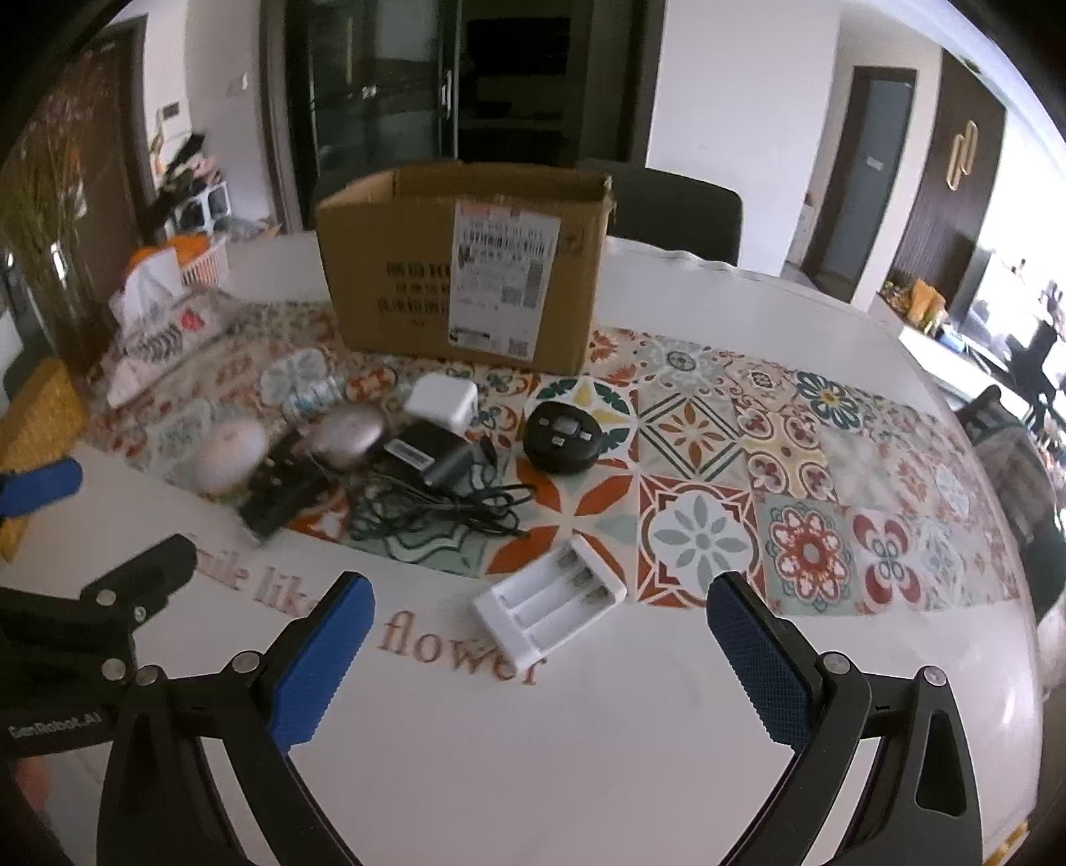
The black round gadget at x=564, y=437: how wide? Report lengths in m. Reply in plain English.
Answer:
Around 0.052 m across.
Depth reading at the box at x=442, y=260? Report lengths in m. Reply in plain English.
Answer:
Looks like 0.277 m.
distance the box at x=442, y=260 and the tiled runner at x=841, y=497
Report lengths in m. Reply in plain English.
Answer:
Close to 0.379 m.
